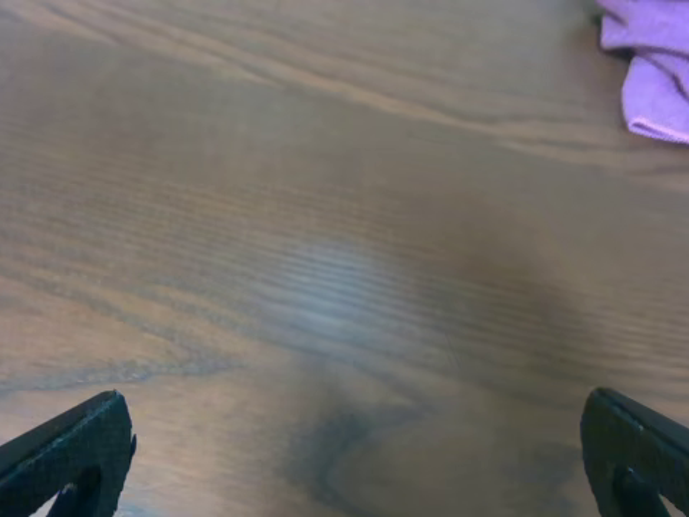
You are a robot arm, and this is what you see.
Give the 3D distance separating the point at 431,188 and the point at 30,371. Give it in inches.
~8.4 in
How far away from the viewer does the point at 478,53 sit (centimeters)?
~34.8 cm
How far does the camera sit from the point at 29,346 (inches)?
~7.6 in
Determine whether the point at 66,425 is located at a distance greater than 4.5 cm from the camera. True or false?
true
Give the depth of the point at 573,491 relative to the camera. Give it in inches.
~7.6 in
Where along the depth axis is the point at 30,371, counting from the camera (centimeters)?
~18.8 cm
